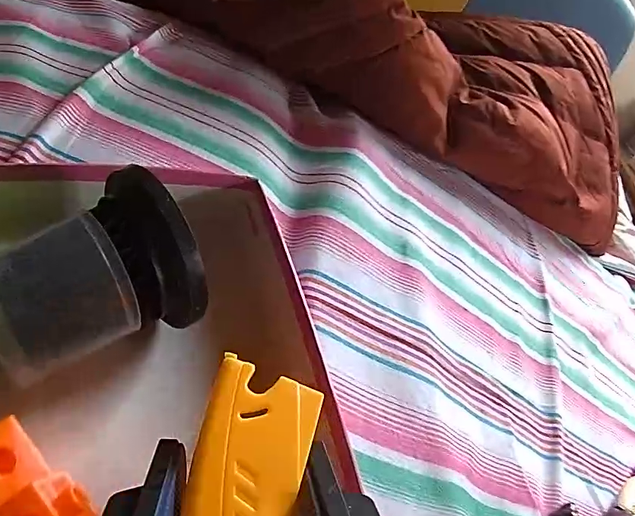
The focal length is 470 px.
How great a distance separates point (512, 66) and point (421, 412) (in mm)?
434

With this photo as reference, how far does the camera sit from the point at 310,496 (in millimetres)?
86

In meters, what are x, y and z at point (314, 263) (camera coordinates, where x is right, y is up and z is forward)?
(-0.001, -0.003, 0.221)

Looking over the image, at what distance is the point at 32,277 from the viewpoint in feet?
0.350

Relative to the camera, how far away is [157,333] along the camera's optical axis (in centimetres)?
15.8

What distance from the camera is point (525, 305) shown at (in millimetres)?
314

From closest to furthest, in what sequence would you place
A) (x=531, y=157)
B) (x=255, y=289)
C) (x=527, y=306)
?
(x=255, y=289), (x=527, y=306), (x=531, y=157)

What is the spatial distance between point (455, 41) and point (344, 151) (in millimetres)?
341

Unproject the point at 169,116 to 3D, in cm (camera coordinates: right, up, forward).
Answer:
(-7.7, 7.9, 23.8)

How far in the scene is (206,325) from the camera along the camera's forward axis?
0.557 feet

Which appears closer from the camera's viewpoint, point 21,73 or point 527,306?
point 21,73

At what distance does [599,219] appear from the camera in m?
0.433

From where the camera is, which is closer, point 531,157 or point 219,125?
point 219,125

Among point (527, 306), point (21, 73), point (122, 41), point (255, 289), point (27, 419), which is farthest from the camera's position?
point (527, 306)

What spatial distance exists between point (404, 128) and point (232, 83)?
12.6 cm

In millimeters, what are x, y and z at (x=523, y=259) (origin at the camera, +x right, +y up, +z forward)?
(166, 4, 351)

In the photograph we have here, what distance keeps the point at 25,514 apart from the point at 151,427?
5.5 cm

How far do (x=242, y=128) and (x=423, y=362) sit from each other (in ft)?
0.528

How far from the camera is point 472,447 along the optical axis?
206 mm

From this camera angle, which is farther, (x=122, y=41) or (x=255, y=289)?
(x=122, y=41)

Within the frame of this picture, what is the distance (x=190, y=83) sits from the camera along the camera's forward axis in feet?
0.875

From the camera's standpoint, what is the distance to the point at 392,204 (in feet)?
0.939

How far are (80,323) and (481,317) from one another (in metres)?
0.231
